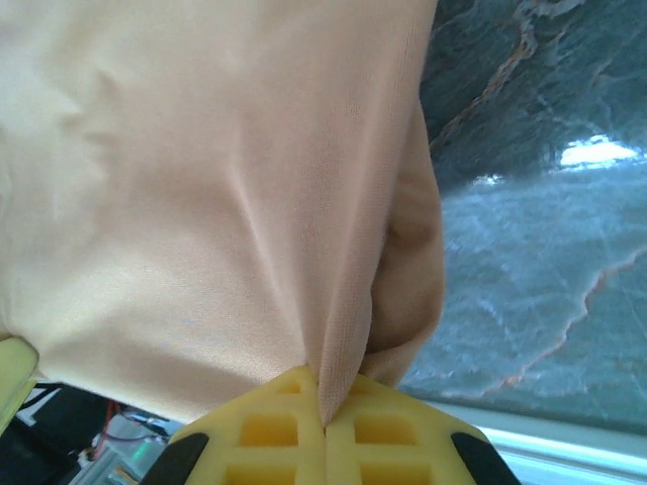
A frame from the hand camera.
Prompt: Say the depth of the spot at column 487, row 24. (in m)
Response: The camera is 0.089 meters from the spot at column 487, row 24.

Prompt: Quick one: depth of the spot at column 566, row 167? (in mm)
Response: I'd say 99 millimeters.

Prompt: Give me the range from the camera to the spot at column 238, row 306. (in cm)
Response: The spot at column 238, row 306 sits about 12.6 centimeters away.

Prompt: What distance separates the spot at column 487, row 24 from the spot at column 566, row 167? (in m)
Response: My estimate is 0.040 meters.

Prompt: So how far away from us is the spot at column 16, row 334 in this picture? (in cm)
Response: The spot at column 16, row 334 sits about 18.3 centimeters away.

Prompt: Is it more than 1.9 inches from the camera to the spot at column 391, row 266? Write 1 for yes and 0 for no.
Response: 1

